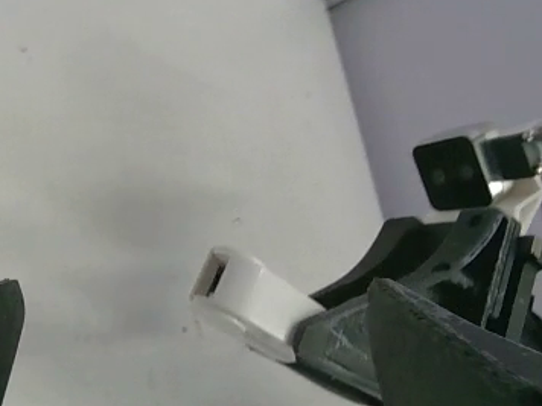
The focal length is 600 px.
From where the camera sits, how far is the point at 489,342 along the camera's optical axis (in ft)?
0.34

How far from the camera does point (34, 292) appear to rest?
29.8cm

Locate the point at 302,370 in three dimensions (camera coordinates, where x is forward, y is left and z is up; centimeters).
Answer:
(26.6, -1.3, -7.4)

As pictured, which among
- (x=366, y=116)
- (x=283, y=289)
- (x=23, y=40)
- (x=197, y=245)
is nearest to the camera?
(x=283, y=289)

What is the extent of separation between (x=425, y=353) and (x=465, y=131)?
24.3 centimetres

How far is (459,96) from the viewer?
0.87 m

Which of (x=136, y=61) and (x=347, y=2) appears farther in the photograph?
(x=347, y=2)

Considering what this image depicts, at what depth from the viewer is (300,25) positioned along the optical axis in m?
0.81

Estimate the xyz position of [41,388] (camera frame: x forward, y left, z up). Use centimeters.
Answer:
(28.5, 11.5, -9.3)

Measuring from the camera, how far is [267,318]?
22.8cm

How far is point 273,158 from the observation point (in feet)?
1.99

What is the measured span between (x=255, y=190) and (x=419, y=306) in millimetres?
434

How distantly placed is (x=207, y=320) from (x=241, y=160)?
318 millimetres

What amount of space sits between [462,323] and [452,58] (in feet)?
2.70

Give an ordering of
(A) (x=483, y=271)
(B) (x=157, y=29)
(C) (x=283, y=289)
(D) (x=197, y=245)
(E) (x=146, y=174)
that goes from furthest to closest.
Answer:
(B) (x=157, y=29) > (D) (x=197, y=245) > (E) (x=146, y=174) > (A) (x=483, y=271) > (C) (x=283, y=289)

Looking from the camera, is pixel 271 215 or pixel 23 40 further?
pixel 271 215

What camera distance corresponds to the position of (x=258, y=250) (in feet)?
1.72

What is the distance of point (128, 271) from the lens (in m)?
0.37

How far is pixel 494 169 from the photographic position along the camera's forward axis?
0.33 m

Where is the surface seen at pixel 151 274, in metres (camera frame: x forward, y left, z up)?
(0.387, 0.079, -0.047)

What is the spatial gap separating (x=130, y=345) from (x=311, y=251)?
11.85 inches

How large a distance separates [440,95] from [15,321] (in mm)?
815

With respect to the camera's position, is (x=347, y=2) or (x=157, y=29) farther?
(x=347, y=2)
